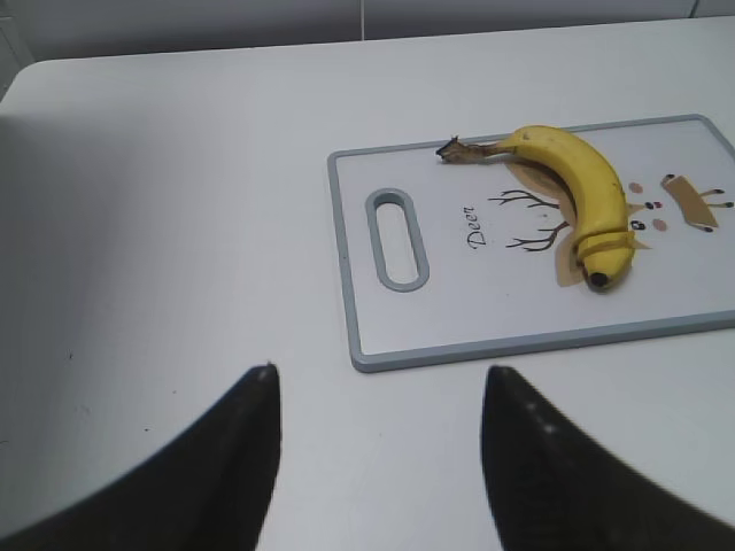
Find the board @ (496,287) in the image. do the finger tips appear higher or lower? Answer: lower
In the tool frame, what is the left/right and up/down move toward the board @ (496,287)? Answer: right 3.5 in, down 3.8 in
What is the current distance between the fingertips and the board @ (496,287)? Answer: about 12.4 in
